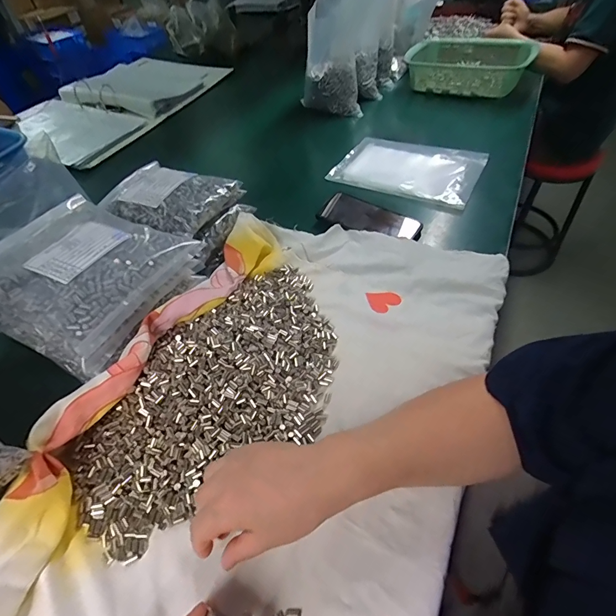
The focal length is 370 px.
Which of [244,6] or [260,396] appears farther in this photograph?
[244,6]

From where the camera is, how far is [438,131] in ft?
3.415

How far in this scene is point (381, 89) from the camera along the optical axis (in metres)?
1.062

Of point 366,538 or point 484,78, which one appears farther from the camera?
point 484,78

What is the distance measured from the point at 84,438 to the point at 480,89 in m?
1.073

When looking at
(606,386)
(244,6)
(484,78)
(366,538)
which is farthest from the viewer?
(244,6)

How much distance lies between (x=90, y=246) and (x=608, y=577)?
20.99 inches

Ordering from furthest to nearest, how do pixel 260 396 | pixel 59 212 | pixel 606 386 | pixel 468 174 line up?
pixel 468 174 > pixel 59 212 > pixel 260 396 > pixel 606 386

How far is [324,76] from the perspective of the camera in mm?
875

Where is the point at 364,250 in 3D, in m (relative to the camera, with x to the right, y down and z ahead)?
(0.087, -0.090, 0.581)

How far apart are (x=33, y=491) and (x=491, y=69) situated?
109.7cm

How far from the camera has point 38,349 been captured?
437 mm

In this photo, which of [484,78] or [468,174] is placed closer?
[468,174]

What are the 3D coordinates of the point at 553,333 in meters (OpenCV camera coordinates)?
(1.033, 0.106, 1.576)

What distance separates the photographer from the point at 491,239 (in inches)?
22.68

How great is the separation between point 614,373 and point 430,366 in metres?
0.202

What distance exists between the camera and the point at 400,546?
0.318 meters

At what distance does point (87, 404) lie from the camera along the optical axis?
373 millimetres

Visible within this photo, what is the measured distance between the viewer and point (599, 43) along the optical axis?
88.7 cm

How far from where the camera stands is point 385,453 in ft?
0.958

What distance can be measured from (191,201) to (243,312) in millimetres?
179

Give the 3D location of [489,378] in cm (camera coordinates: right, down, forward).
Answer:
(15.6, 6.1, 32.2)

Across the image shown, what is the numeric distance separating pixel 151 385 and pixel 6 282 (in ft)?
0.655
